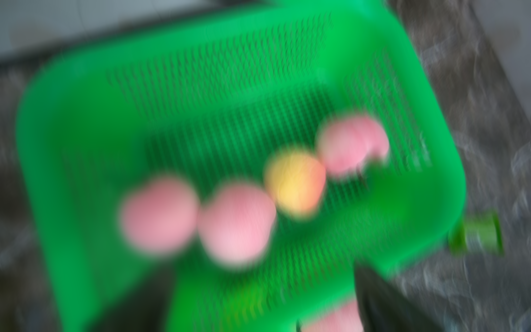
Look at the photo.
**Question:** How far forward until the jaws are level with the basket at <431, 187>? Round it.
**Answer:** 11 centimetres.

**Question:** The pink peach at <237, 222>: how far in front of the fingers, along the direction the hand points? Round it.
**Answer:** 7 centimetres.

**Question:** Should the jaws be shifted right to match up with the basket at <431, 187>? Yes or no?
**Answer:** Yes.

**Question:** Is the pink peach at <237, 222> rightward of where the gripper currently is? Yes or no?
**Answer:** No.

